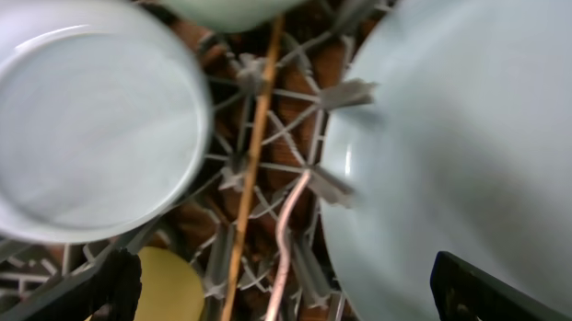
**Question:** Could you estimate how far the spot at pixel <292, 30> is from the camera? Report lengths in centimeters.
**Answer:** 20.4cm.

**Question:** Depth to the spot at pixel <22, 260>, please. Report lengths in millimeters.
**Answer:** 185mm.

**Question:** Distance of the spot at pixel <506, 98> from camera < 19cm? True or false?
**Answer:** True.

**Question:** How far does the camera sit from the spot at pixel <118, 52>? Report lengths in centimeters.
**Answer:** 10.9cm.

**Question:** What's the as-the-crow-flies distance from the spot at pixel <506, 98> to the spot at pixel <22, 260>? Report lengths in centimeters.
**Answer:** 28.1cm.

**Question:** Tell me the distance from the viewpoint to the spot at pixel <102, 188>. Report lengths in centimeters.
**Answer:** 12.1cm.

